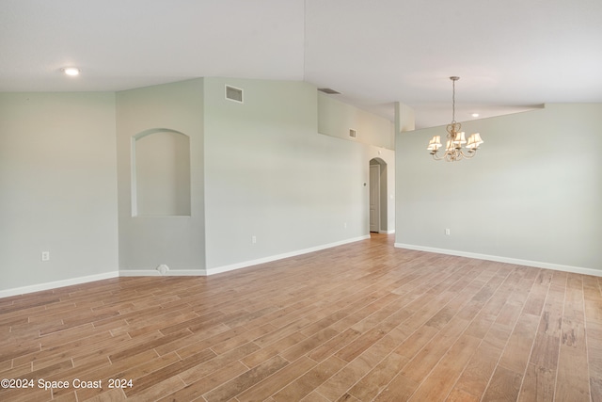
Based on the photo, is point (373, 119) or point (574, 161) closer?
point (574, 161)

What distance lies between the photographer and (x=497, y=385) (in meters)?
1.84

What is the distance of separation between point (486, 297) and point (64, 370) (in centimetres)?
423

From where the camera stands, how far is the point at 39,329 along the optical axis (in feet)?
8.80

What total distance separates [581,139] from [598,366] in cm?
382

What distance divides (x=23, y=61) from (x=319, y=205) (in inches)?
193

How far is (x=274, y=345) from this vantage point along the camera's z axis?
2338mm

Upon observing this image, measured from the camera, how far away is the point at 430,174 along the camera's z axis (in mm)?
5887

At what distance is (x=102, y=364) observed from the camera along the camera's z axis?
2092mm

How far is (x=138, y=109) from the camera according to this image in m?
4.32

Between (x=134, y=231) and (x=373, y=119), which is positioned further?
(x=373, y=119)

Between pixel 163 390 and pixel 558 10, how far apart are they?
14.1 feet

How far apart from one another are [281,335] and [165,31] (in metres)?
3.23

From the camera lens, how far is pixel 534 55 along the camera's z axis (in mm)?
3217

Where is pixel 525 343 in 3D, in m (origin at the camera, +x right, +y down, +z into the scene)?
(1.91, 1.21, 2.35)

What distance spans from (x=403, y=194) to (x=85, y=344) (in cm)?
589

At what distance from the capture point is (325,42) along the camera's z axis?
3463 millimetres

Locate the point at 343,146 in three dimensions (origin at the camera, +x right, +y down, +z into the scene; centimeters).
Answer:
(104, -133, 675)

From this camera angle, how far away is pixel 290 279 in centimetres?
410

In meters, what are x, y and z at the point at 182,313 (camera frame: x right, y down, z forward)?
(-1.28, 1.21, 2.99)

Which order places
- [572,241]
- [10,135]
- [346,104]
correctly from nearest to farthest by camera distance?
[10,135]
[572,241]
[346,104]

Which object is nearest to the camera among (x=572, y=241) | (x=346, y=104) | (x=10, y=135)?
(x=10, y=135)
